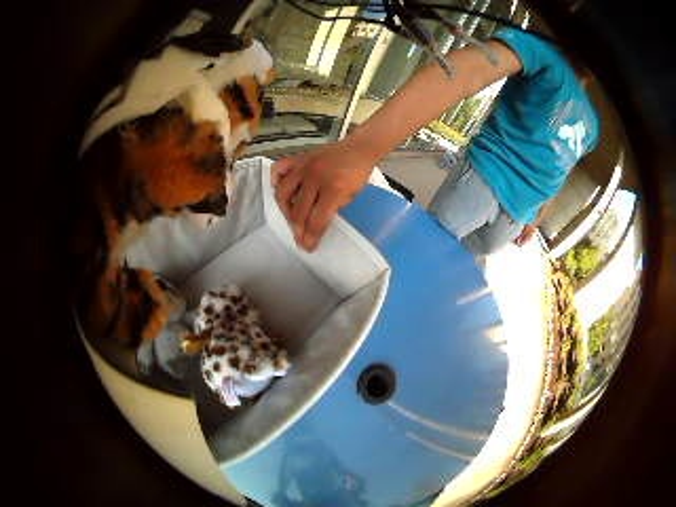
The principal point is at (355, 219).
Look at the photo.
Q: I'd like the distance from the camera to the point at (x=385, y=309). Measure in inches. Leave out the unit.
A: 11.3
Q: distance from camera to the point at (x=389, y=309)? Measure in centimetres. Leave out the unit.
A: 29.1
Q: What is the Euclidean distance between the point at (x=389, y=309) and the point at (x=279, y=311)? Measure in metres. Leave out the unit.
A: 0.202
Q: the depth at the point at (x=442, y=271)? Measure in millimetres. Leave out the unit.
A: 400
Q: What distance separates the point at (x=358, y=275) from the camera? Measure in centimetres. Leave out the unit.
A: 21.5
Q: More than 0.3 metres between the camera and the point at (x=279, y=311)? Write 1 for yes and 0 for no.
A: 0
